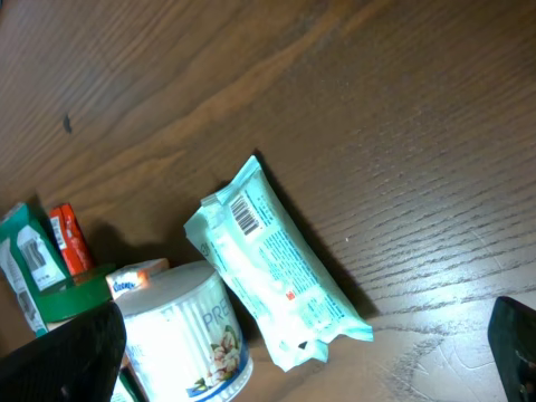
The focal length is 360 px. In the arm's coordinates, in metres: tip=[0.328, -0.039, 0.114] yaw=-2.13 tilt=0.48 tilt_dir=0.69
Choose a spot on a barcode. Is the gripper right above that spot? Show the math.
Barcode: at (248, 222)
Going straight down, the gripper lands at: (400, 206)
Gap right in the picture ≈ -0.091 m
Gap up in the picture ≈ -0.019 m
Picture right, in the arm's axes = (cos(yaw), sin(yaw)) = (cos(-2.13), sin(-2.13)) = (-0.531, -0.848)
Picture up, in the arm's axes = (-sin(yaw), cos(yaw)) = (0.848, -0.531)
Move = gap right × picture right + gap up × picture up = -0.091 × (-0.531, -0.848) + (-0.019) × (0.848, -0.531) = (0.032, 0.087) m
New position = tip + move = (0.328, -0.039) + (0.032, 0.087) = (0.360, 0.048) m
Distance to move = √(0.032² + 0.087²) = 0.093 m
Lined up (within 0.02 m)? 0.093 ≥ 0.02, so no
